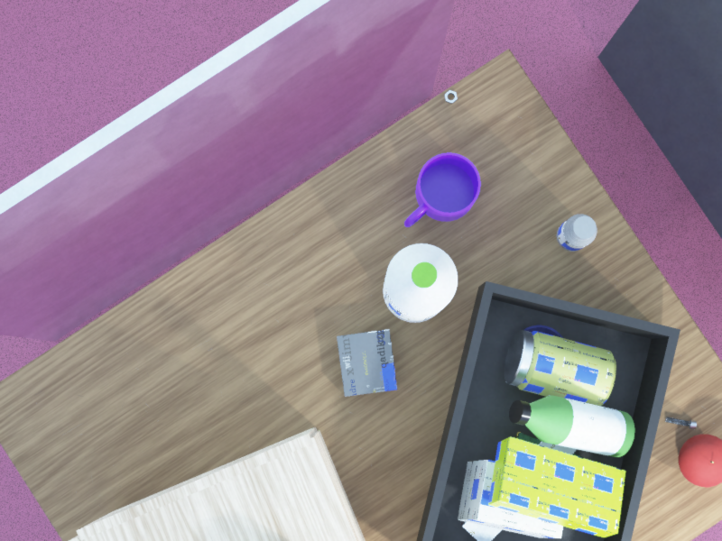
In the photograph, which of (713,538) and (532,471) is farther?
(713,538)

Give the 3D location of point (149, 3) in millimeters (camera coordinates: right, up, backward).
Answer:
(-434, 548, -2989)

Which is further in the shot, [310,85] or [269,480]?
[310,85]

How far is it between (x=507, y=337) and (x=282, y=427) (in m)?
0.333

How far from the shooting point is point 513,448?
1851 millimetres

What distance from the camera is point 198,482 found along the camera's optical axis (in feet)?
5.730

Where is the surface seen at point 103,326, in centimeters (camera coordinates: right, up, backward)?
(-35.6, -7.8, -201.5)

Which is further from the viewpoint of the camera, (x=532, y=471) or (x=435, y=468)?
(x=435, y=468)

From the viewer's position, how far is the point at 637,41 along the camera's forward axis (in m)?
2.678

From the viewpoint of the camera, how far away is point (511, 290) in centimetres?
189.8

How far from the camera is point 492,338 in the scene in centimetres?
201.1

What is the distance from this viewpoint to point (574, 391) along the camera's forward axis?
1909mm

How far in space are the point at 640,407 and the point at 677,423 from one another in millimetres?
68

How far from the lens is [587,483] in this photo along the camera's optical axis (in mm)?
1869

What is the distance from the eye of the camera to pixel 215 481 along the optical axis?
1747mm

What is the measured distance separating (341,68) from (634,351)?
607 millimetres

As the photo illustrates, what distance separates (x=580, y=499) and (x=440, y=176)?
48.5 centimetres
